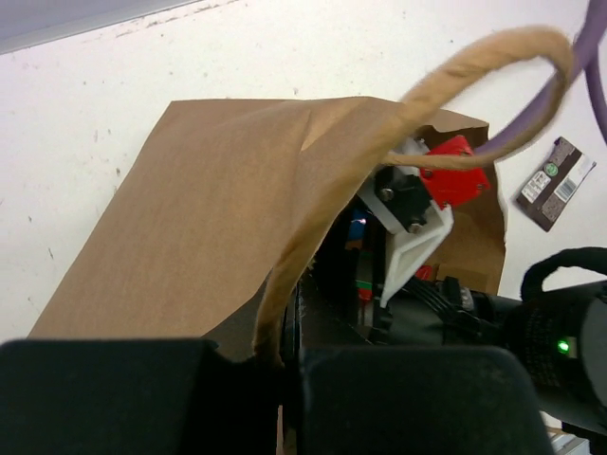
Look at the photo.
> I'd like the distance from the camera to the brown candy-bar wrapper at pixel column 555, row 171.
50.6 centimeters.
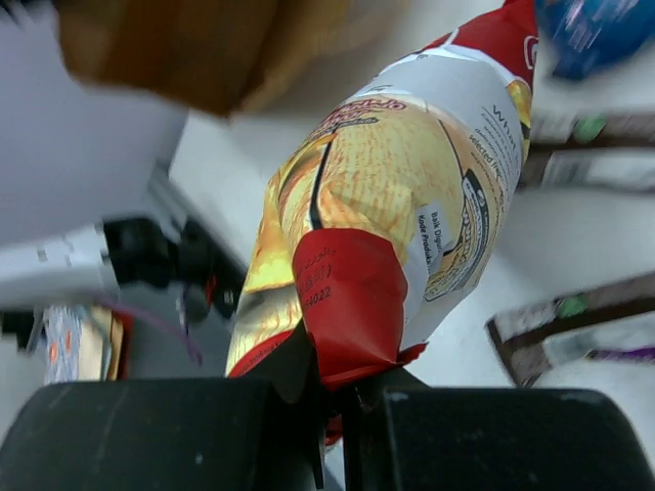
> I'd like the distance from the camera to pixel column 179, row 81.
37.3 centimeters.
